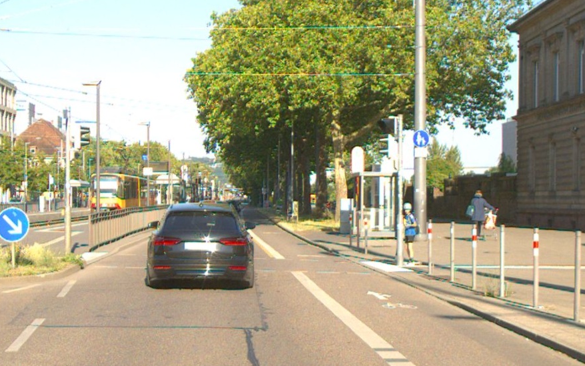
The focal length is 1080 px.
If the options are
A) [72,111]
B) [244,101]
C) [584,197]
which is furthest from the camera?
[244,101]

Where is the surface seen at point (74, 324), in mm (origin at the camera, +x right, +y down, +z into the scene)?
(-2687, 1665, 13120)

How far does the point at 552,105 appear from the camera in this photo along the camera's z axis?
48.9 m

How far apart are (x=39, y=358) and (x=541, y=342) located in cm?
580

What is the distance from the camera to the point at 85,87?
31.7 m

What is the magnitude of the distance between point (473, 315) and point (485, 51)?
4845cm

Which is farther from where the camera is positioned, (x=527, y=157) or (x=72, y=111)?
(x=527, y=157)

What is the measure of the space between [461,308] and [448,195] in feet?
193

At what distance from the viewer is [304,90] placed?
175 feet

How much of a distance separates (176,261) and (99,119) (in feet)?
48.6

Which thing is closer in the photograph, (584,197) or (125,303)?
(125,303)

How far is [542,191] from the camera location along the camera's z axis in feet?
168

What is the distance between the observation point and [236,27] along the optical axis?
61176 mm

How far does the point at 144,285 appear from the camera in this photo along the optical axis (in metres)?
19.1

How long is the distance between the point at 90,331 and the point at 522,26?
146ft

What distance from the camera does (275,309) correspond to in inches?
612

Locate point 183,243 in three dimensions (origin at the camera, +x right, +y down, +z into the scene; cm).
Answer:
(-179, 93, 1759)

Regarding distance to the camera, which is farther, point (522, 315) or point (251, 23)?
point (251, 23)

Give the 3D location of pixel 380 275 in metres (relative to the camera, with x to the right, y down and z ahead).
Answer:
(1.87, 1.88, 23.02)

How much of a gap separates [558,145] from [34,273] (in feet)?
111

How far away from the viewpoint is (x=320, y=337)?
12.5 metres

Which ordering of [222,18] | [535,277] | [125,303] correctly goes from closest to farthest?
[125,303]
[535,277]
[222,18]

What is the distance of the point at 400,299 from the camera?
17.4 metres
